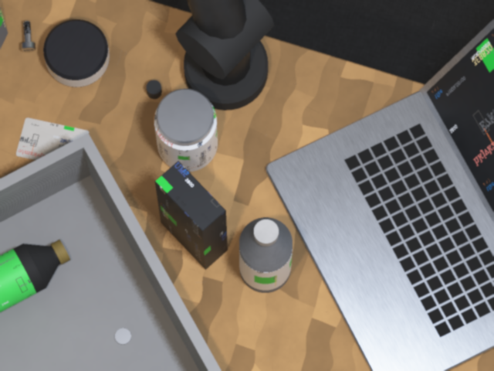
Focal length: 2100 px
How far is the jar at (186, 129) to the bottle at (28, 270)?
(1) 27cm (2) 43cm
Answer:
(1) 27cm
depth from camera for the can at (76, 52)
(1) 274cm (2) 602cm
Answer:
(1) 274cm
Checking: how far is the jar at (186, 129) from my camera right now?
(1) 262cm (2) 173cm (3) 398cm
Answer:
(1) 262cm
What depth would a depth sensor at the camera report for the bottle at (28, 270)?
(1) 262cm (2) 919cm (3) 491cm
Answer:
(1) 262cm
